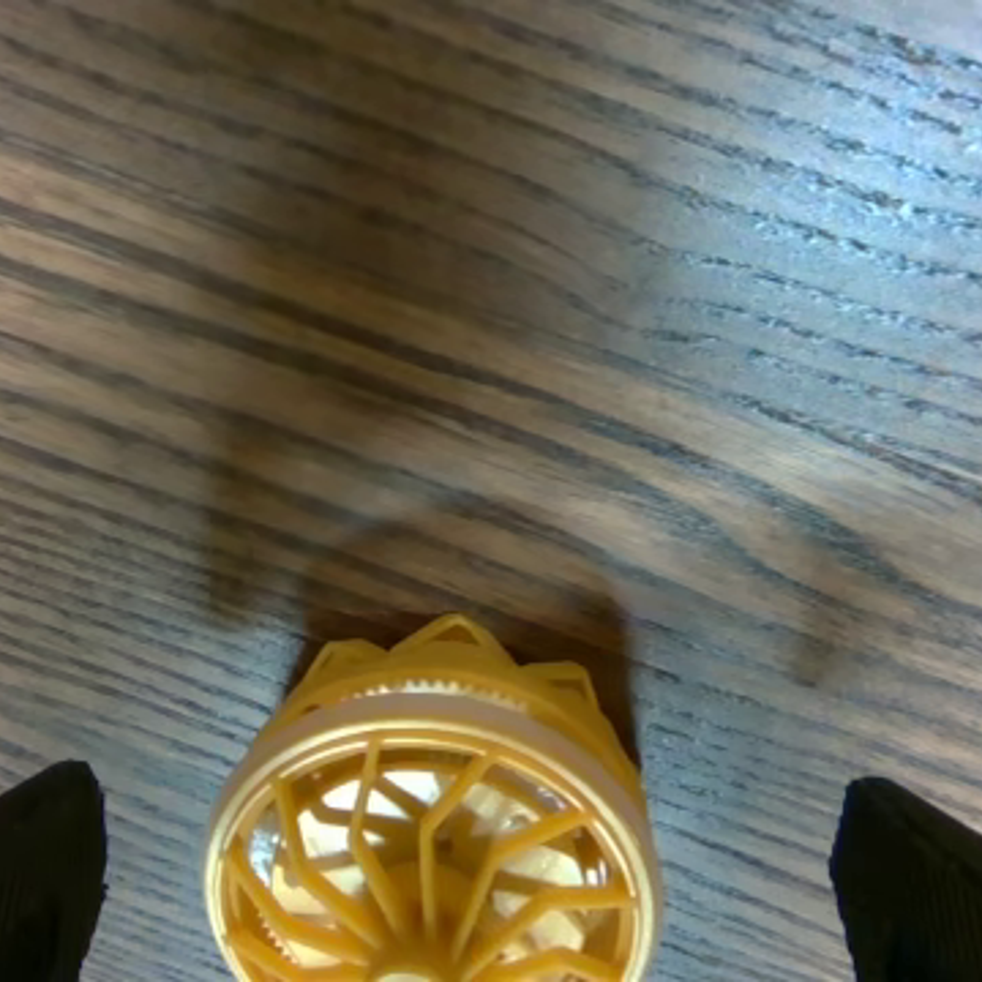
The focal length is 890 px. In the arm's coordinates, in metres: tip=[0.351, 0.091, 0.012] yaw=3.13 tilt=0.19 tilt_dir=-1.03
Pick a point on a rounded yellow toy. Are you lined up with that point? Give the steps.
Rounded yellow toy: at (432, 844)
Spot straight below the gripper: (465, 807)
Error right in the image ≈ -0.003 m
Error up in the image ≈ -0.001 m
Image right, in the arm's axes = (cos(yaw), sin(yaw)) = (cos(3.13), sin(3.13)) = (-1.000, 0.012)
Image up, in the arm's axes = (-sin(yaw), cos(yaw)) = (-0.012, -1.000)
Move = error right * image right + error up * image up = -0.003 * (-1.000, 0.012) + (-0.001) * (-0.012, -1.000) = (0.003, 0.001) m
Goal = tip + move = (0.351, 0.091) + (0.003, 0.001) = (0.354, 0.092) m
Length of the move = sqrt(0.003^2 + 0.001^2) = 0.003 m
Lined up (within 0.02 m)? 0.003 < 0.02, so yes
